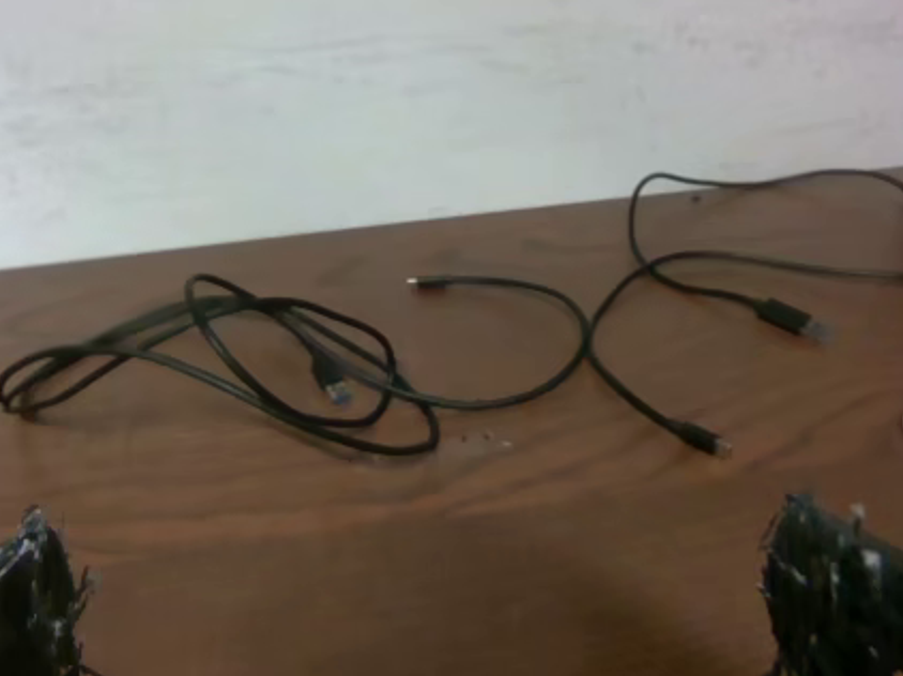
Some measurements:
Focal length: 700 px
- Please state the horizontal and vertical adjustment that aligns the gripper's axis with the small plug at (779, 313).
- It's 23.3 centimeters right and 10.0 centimeters down in the gripper's frame.
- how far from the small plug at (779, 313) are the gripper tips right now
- Close to 41.5 centimeters.
